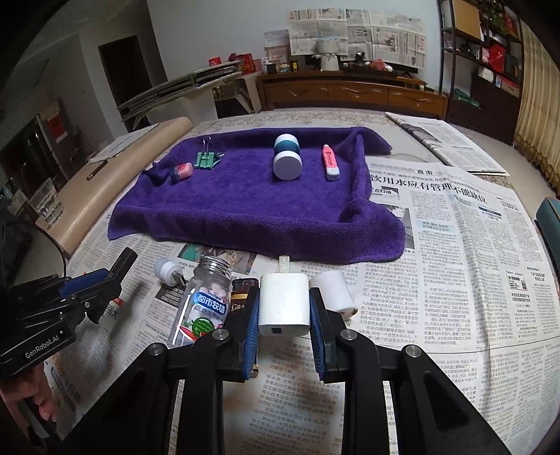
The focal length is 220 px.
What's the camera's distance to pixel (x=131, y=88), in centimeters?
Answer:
243.8 cm.
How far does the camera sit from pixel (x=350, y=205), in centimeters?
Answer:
17.3 cm.
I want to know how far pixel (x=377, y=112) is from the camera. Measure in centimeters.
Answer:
157.9 cm.
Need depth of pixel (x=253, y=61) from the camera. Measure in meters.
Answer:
1.671 m.
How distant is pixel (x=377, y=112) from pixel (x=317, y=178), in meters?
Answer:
1.878 m.
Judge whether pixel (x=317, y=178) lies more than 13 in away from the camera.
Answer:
No.
